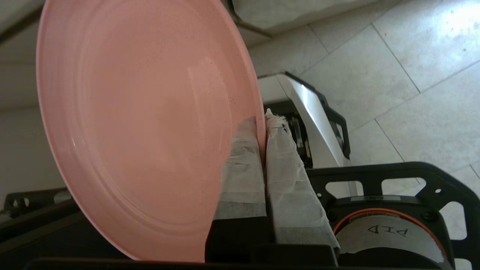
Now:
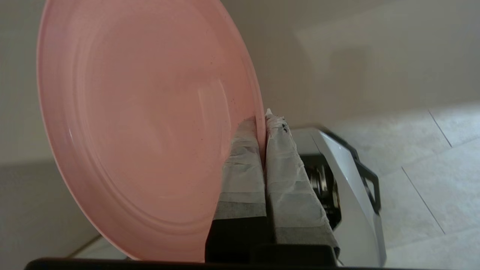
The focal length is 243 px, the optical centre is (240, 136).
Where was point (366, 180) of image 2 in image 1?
[336, 125]
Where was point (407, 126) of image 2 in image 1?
[376, 76]
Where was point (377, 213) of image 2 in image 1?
[347, 157]
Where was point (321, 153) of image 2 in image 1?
[290, 100]
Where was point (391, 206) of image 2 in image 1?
[367, 160]
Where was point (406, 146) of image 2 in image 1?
[377, 96]
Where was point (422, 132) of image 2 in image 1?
[391, 81]
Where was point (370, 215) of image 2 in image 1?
[341, 161]
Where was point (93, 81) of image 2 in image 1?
out of view
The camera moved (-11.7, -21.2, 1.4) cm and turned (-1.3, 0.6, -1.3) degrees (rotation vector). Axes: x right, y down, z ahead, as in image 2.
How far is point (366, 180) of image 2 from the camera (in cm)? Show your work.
Same point in image 1: (336, 125)
Lens distortion: small
Without the rotation = (336, 125) rotated by (1.3, -0.6, 1.3) degrees = (333, 122)
Shift in y = 122 - 180 = -58 px
Pixels from centre = 122 - 136 = -14 px
Depth = (focal length * move down - pixels from centre * move ahead) / shift = (243 * (-21.2) - (-14) * 1.4) / (-58) = (-5151.6 - (-19.6)) / (-58) = -5132 / (-58) = 88.5 cm
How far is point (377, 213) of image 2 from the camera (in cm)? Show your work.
Same point in image 1: (347, 157)
Lens distortion: small
Without the rotation = (347, 157) rotated by (1.3, -0.6, 1.3) degrees = (343, 154)
Shift in y = 154 - 213 = -59 px
Pixels from centre = 154 - 136 = 18 px
Depth = (focal length * move down - pixels from centre * move ahead) / shift = (243 * (-21.2) - 18 * 1.4) / (-59) = (-5151.6 - 25.2) / (-59) = -5176.8 / (-59) = 87.7 cm
